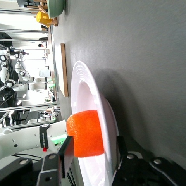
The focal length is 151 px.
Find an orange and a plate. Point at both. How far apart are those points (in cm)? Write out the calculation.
Orange: pixel (86, 131), depth ≈ 18.3 cm
Plate: pixel (88, 97), depth ≈ 26.4 cm
Offset in the image plane ≈ 4.0 cm
Depth offset = 26.4 - 18.3 = 8.1 cm
Distance = √(offset in the image plane² + depth offset²) = √(4.0² + 8.1²) = 9.0 cm
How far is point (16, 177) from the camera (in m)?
0.097
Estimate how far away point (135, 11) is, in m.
0.138
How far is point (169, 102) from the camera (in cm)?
10.8
